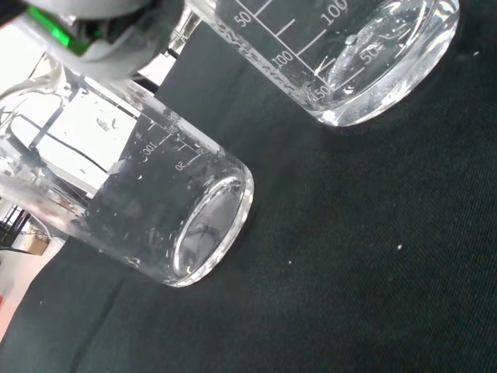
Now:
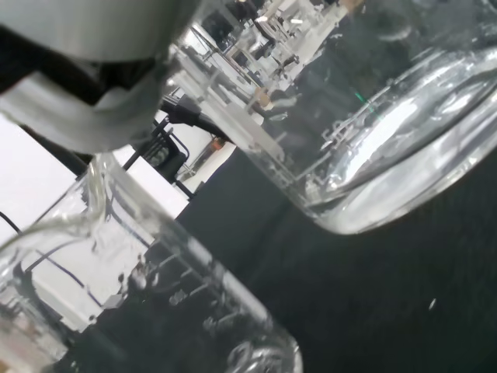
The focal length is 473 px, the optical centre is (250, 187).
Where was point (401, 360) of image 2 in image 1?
[325, 172]
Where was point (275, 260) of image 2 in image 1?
[243, 112]
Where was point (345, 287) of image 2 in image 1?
[293, 125]
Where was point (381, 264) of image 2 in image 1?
hidden
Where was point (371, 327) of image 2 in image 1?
[308, 152]
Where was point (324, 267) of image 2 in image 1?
[279, 112]
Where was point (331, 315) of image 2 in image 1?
[282, 148]
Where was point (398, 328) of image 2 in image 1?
[326, 149]
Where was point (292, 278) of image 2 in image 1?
[255, 125]
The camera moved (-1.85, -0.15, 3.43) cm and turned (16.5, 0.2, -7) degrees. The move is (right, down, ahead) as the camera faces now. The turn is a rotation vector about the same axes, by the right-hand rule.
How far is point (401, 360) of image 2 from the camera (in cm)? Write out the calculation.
Match in image 1: (325, 172)
Lens distortion: small
Without the rotation = (325, 172) rotated by (-16.5, -0.2, 7) degrees = (319, 320)
Disparity in x = 319 - 401 = -82 px
Pixels from centre = 319 - 250 = 69 px
Depth = (focal length * move right - pixels from centre * move ahead) / disparity = (473 * (-1.85) - 69 * 3.43) / (-82) = (-875.05 - 236.67) / (-82) = -1111.72 / (-82) = 13.6 cm
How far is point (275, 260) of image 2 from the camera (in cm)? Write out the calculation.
Match in image 1: (243, 112)
Lens distortion: small
Without the rotation = (243, 112) rotated by (-16.5, -0.2, 7) degrees = (242, 248)
Disparity in x = 242 - 275 = -33 px
Pixels from centre = 242 - 250 = -8 px
Depth = (focal length * move right - pixels from centre * move ahead) / disparity = (473 * (-1.85) - (-8) * 3.43) / (-33) = (-875.05 - (-27.44)) / (-33) = -847.61 / (-33) = 25.7 cm
